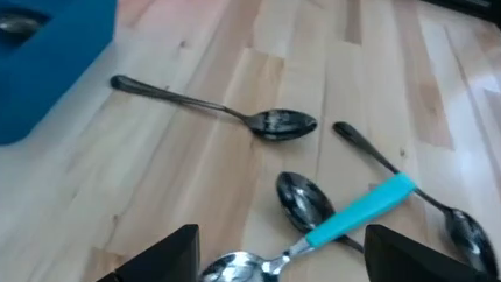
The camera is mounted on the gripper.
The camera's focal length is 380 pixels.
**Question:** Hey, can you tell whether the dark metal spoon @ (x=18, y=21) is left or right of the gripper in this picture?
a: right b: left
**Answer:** b

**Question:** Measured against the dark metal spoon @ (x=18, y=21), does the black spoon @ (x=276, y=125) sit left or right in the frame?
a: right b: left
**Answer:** a

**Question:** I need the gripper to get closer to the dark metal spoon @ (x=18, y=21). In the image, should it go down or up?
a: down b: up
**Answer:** b

